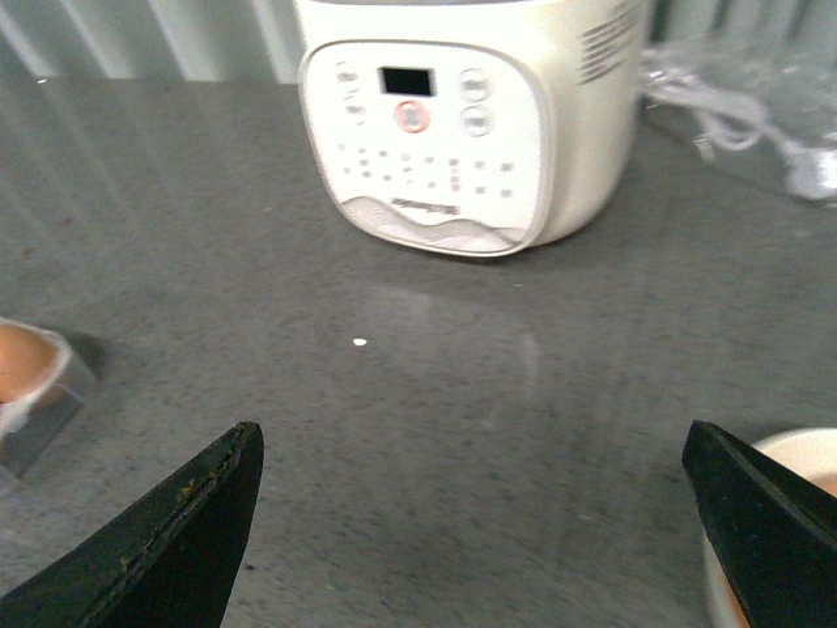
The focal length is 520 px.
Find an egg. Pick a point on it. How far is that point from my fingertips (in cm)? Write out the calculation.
Where the fingertips would meet: at (460, 437), depth ≈ 10.0 cm
Egg: at (28, 353), depth ≈ 29.2 cm
Forward = object depth - fingertip depth = 29.2 - 10.0 = 19.2 cm
Right of the fingertips ≈ -23.0 cm
Down from the fingertips ≈ -0.4 cm
Distance = √(forward² + right² + down²) = √(19.2² + (-23.0)² + (-0.4)²) = 30.0 cm
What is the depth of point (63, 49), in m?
0.703
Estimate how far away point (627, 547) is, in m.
0.225
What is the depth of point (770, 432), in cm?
25.1
